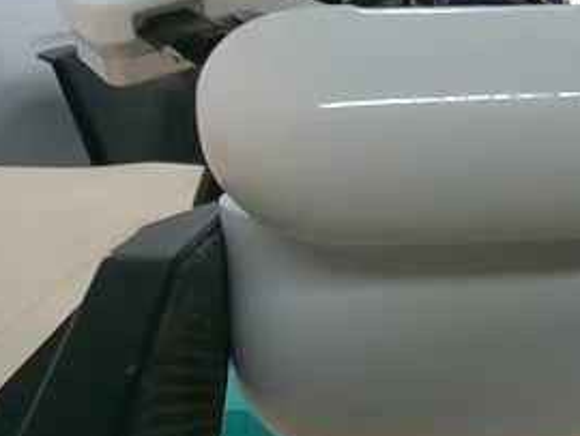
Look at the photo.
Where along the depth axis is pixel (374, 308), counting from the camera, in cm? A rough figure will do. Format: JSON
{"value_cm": 9}

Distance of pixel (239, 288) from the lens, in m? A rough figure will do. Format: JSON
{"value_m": 0.09}

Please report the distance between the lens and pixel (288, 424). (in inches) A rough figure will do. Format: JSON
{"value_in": 4}

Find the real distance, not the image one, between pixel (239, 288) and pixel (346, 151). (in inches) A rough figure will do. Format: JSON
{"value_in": 1}

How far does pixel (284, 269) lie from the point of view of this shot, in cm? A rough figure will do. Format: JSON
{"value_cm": 9}

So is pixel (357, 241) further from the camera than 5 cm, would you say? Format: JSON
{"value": true}

